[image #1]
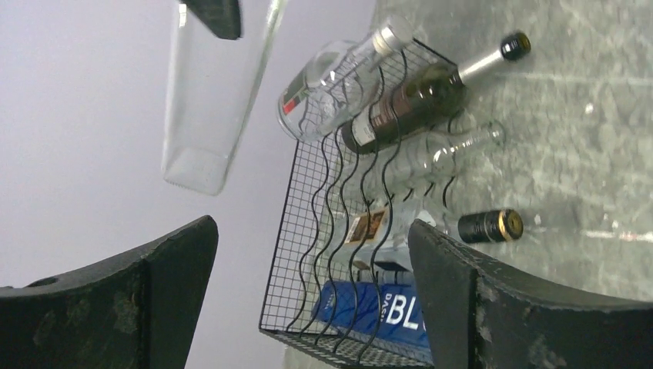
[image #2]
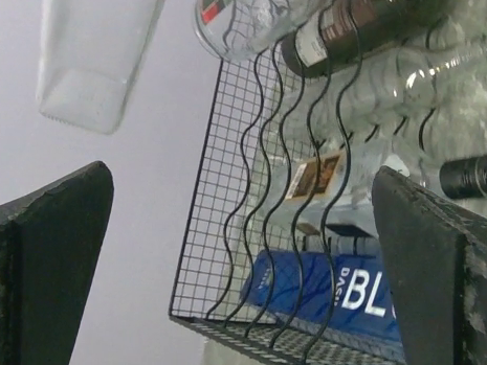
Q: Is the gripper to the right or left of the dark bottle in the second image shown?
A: Left.
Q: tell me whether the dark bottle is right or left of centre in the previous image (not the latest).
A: Right.
